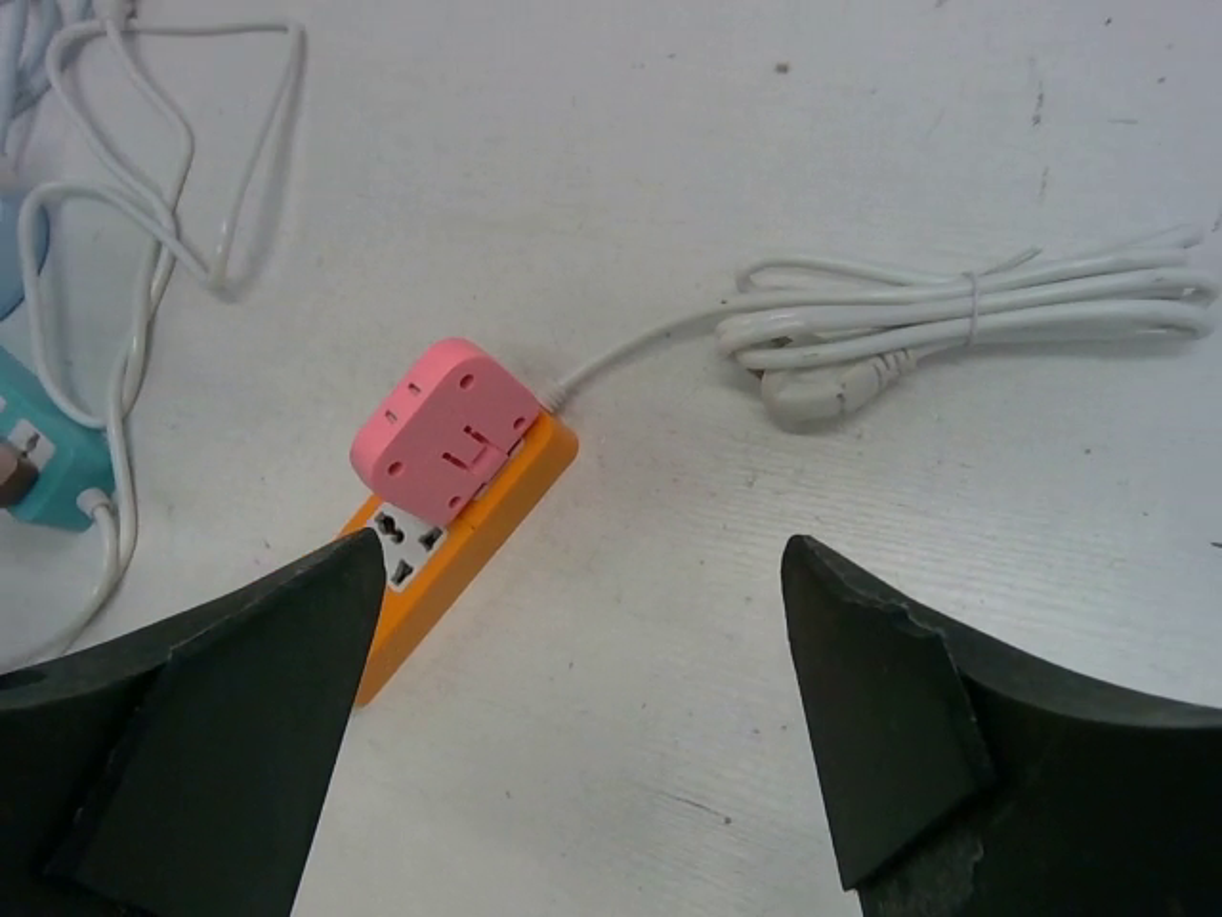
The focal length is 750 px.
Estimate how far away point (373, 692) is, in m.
0.33
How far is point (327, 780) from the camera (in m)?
0.13
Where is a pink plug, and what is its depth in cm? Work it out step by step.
Position in the image: (451, 421)
Opposite edges: (388, 499), (499, 367)
Span in the image = √((499 − 388)² + (499 − 367)²) = 172 px
Actual span ≈ 6.3 cm
Depth = focal length × actual span / span in the image = 750 × 6.3 / 172 = 27.5 cm
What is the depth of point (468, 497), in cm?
30.2
